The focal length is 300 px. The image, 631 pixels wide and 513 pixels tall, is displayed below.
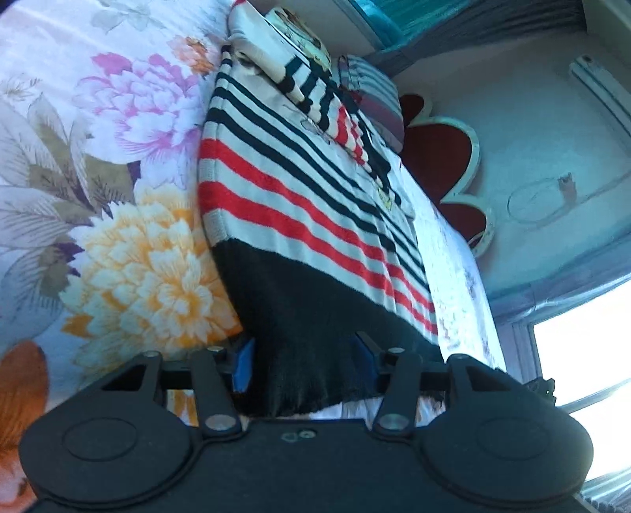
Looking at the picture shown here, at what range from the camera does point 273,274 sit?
175 mm

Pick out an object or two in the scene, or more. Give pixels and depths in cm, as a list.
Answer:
- floral bedsheet (98,157): 10.5 cm
- red scalloped headboard (445,157): 159.5 cm
- striped pillow (375,94): 140.1 cm
- small knit sweater (299,205): 23.1 cm

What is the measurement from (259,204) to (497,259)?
153.3cm

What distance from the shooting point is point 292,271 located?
0.192m

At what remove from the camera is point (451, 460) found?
4.5 cm

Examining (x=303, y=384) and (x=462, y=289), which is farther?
(x=462, y=289)

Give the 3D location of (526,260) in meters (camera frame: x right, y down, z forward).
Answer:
(1.137, -0.041, 1.216)

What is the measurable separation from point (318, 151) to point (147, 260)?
0.788 feet

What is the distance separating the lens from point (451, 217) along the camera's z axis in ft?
4.890

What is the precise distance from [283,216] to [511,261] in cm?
151.6

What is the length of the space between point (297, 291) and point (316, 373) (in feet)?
0.175

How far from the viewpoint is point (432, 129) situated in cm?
169.5

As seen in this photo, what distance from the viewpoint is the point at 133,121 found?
127mm

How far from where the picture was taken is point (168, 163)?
14.1 cm

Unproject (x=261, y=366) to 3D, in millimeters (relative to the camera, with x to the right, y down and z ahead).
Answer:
(-24, 49, 142)

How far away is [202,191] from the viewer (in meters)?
0.151

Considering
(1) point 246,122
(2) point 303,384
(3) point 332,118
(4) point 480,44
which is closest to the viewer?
(2) point 303,384

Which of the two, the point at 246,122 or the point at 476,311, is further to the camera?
the point at 476,311
